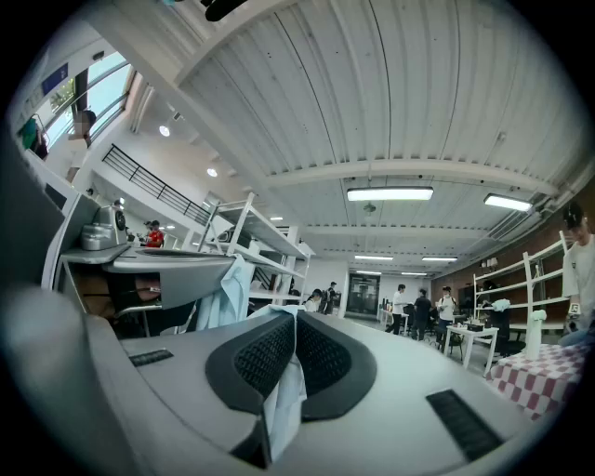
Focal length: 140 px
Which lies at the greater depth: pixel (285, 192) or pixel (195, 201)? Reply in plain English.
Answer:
Between pixel (285, 192) and pixel (195, 201), the object deeper in the scene is pixel (195, 201).
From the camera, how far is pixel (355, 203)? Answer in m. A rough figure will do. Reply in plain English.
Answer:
Pixel (355, 203) lies at roughly 2.6 m from the camera.
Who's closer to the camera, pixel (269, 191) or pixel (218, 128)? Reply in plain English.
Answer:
Of pixel (269, 191) and pixel (218, 128), nearest the camera position is pixel (218, 128).
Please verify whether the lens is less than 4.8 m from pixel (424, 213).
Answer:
Yes.
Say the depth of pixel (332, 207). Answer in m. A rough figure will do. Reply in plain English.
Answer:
The depth of pixel (332, 207) is 2.9 m.
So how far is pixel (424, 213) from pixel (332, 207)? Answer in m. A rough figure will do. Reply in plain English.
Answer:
From pixel (424, 213) to pixel (332, 207) it is 1.9 m.
